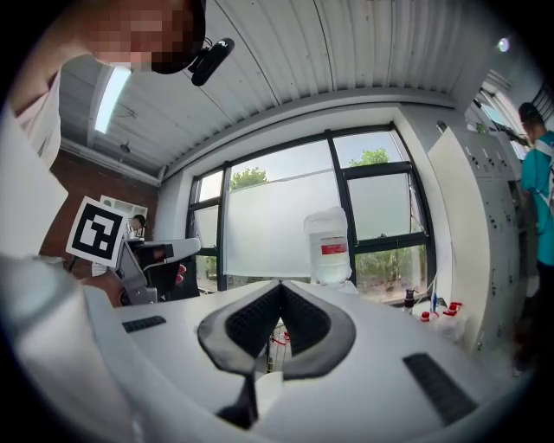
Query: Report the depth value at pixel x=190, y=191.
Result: About 229.4 cm.
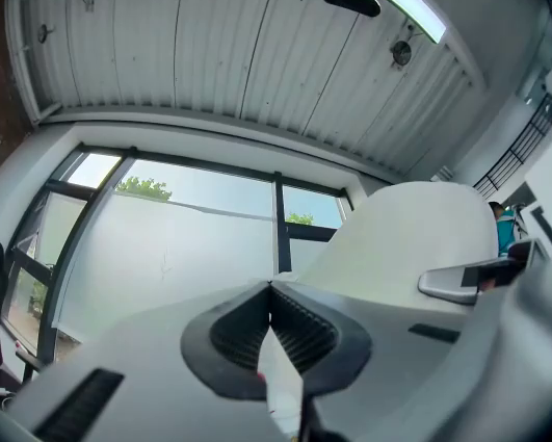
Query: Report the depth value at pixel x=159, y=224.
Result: About 107.1 cm.
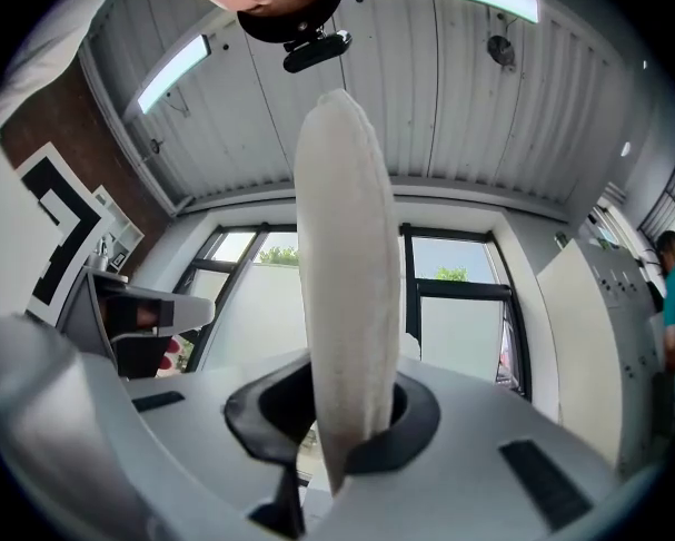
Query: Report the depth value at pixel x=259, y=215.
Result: About 189.1 cm.
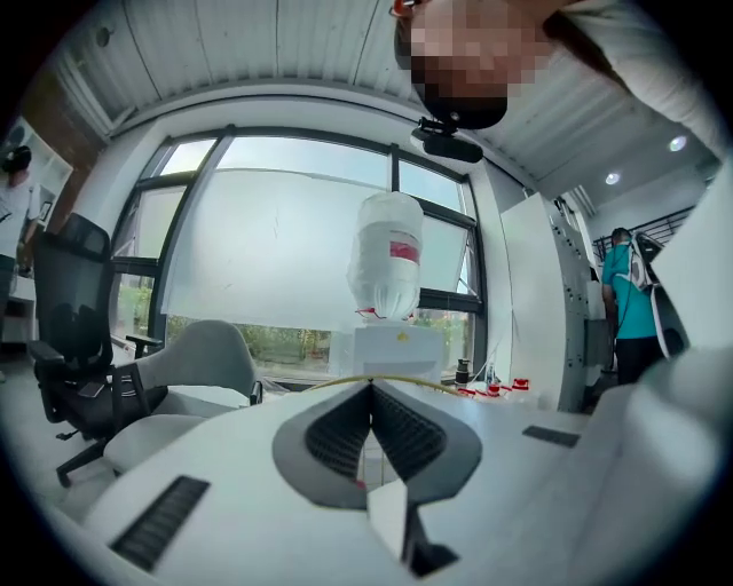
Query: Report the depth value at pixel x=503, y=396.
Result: About 76.3 cm.
